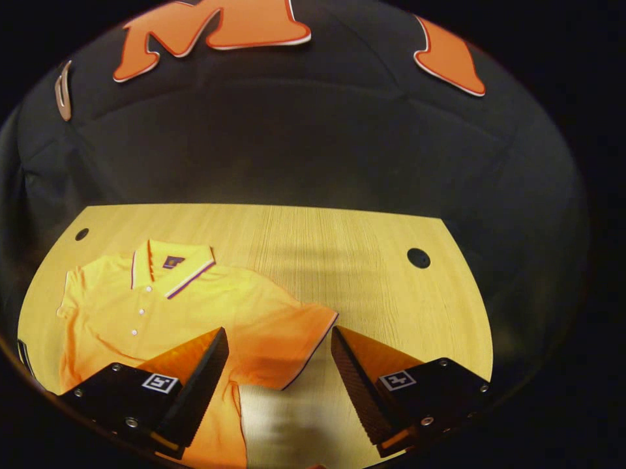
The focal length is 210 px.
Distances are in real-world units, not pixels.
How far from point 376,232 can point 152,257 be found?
0.47 m

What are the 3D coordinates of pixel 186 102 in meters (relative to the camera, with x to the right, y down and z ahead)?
(-0.207, -0.273, 0.248)

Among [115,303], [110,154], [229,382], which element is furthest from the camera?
[110,154]

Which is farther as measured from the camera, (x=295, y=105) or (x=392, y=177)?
(x=392, y=177)

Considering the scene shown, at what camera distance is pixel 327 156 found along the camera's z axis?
0.37 meters

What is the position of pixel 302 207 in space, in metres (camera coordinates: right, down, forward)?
(-0.024, -0.073, 0.490)

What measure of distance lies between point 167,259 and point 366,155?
44.1 cm

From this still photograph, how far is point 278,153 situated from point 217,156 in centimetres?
12.5

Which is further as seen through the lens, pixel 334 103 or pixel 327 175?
pixel 327 175

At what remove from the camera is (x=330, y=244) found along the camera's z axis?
0.40 m

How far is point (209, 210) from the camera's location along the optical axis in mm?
457

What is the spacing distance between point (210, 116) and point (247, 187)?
0.20 metres

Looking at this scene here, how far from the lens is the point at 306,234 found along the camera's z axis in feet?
1.38

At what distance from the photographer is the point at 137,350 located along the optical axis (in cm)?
17.6

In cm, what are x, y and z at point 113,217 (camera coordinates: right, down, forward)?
(-59.0, -6.7, 41.0)

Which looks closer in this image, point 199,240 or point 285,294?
point 285,294

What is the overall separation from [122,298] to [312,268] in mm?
349

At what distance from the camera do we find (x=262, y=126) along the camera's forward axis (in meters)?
0.31

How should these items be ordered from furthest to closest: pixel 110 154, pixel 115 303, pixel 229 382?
pixel 110 154, pixel 115 303, pixel 229 382

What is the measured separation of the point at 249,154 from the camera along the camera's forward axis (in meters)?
0.36

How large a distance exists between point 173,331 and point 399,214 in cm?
54.3

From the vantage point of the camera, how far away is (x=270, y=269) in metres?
0.34

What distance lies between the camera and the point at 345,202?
478mm
